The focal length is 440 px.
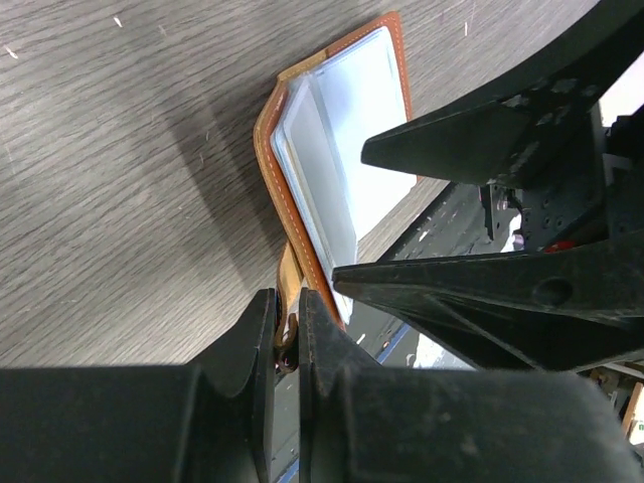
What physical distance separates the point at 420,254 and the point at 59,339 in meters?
0.243

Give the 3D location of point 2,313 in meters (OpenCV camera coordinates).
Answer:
(-0.099, 0.022, 0.127)

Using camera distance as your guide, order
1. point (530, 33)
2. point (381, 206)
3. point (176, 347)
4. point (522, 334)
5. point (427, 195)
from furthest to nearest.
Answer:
point (530, 33) > point (427, 195) > point (381, 206) > point (176, 347) > point (522, 334)

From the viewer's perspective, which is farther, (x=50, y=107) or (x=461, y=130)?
(x=461, y=130)

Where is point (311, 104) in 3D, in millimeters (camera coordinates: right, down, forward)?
(-5, -59, 187)

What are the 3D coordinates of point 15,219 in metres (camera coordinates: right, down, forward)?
(-0.093, -0.007, 0.125)

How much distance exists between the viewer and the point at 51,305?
0.451 ft

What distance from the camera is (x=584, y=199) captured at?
16.1 cm

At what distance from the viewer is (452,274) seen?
0.143 meters

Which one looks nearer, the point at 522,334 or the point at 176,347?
the point at 522,334

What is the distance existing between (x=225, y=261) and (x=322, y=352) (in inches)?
4.39

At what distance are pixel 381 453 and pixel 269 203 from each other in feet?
0.575

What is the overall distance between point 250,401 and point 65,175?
0.107 metres

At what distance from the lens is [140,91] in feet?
0.481

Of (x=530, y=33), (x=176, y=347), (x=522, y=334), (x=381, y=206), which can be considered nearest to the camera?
(x=522, y=334)

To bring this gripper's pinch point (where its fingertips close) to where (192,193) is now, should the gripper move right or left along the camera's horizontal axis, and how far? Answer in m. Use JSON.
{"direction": "left", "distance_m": 0.038}

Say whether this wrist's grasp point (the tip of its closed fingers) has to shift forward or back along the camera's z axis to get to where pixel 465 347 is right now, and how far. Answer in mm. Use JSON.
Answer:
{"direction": "forward", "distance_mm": 22}

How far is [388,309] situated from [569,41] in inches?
4.52

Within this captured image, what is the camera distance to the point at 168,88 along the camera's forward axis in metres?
0.154

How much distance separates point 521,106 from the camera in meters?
0.168

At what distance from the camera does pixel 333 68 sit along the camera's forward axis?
198 mm

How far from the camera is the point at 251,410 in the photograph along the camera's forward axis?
2.75 inches

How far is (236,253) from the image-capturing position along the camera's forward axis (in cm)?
19.3

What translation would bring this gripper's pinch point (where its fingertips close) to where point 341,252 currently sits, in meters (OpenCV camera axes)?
(0.022, -0.014, 0.045)

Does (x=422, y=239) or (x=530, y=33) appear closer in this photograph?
(x=422, y=239)

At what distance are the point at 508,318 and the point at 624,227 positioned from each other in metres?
0.045

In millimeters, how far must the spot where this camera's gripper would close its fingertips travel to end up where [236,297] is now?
56
